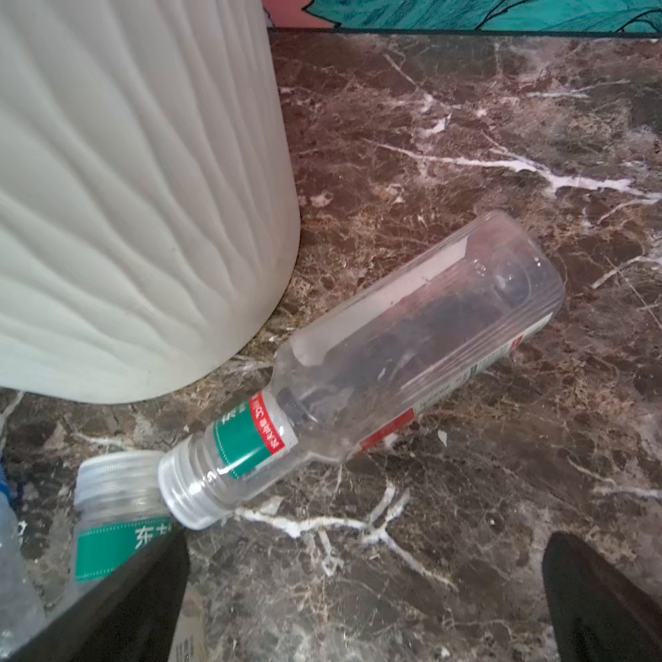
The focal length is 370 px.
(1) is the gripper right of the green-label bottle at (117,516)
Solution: Yes
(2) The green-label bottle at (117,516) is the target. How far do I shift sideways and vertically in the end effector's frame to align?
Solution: Left: 10.7cm, down: 5.2cm
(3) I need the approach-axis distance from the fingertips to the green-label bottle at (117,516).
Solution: 5.4cm
